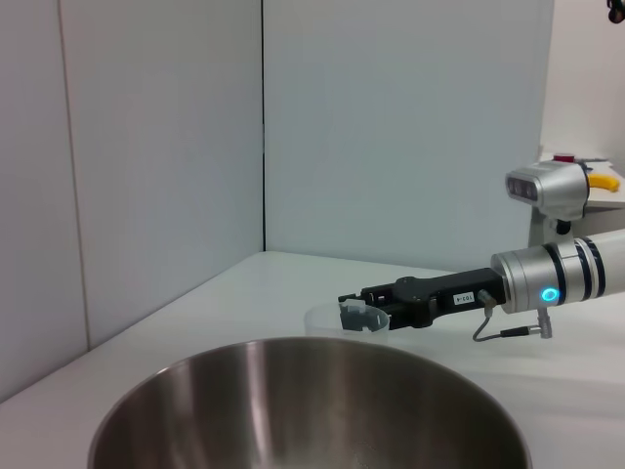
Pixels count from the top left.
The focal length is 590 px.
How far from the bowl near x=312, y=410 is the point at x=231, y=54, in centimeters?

56 centimeters

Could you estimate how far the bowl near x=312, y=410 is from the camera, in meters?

0.40 meters

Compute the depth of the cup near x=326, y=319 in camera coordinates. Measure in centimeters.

51 centimeters

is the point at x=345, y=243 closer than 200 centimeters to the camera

yes

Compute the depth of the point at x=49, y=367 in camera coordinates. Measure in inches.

22 inches

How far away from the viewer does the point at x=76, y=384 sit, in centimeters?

54 centimeters

